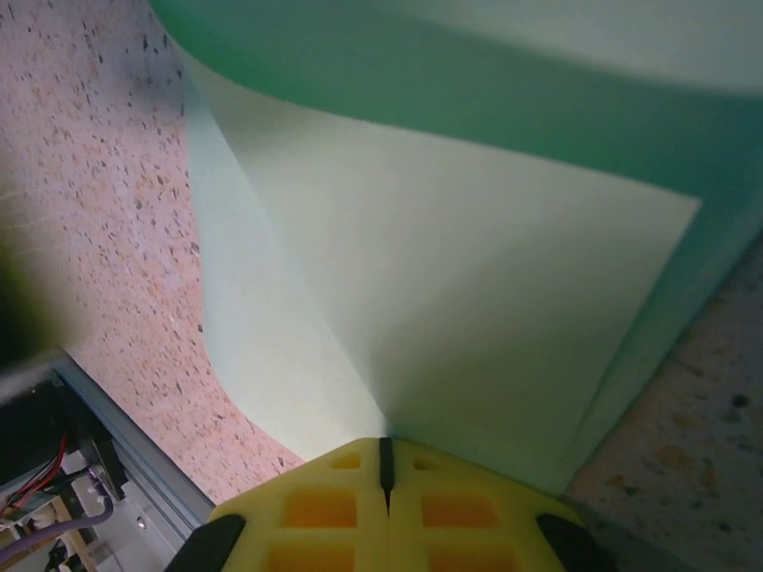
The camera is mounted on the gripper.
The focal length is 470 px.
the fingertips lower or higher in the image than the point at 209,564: higher
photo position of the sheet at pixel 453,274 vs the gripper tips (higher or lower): higher
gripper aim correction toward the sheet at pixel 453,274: 0.9cm to the right, 4.4cm up
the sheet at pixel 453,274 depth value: 6.9cm
